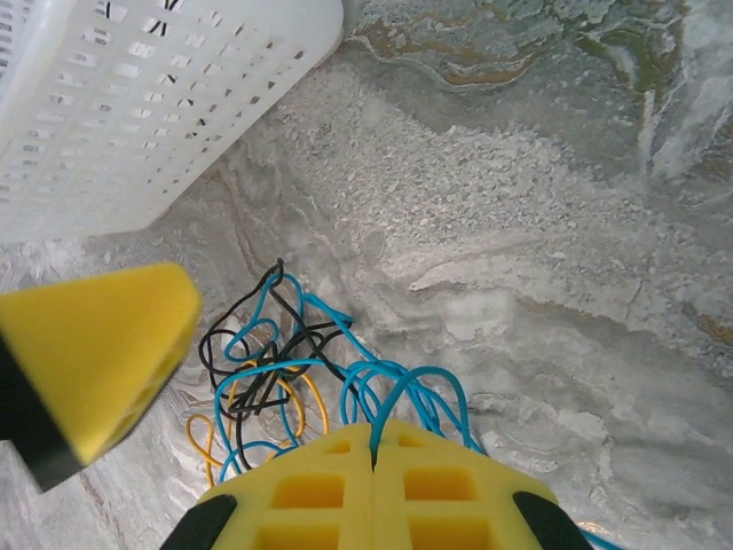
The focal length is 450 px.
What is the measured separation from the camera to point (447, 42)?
160 mm

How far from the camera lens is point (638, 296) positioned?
114mm

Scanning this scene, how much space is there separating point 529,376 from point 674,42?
0.316 ft

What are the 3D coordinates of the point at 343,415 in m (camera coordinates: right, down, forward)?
(-0.009, 0.053, 0.168)

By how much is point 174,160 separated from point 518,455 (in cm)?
20.0

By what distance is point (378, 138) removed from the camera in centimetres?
17.7

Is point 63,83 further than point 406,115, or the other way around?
point 406,115

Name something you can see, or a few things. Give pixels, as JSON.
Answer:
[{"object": "yellow cable", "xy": [206, 441]}, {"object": "blue cable", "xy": [404, 382]}, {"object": "black cable", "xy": [246, 344]}]

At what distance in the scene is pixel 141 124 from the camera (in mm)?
180

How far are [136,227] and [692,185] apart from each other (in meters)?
0.28

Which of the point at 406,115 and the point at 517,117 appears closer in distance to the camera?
the point at 517,117

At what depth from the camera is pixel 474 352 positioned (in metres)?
0.14

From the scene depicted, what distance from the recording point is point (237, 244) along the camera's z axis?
231 millimetres

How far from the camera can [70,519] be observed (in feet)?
1.09

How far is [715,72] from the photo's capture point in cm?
10.8

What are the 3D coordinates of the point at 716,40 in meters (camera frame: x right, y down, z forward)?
(0.085, -0.058, 0.109)

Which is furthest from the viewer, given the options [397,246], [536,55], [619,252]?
[397,246]

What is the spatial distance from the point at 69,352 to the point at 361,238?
0.340 feet
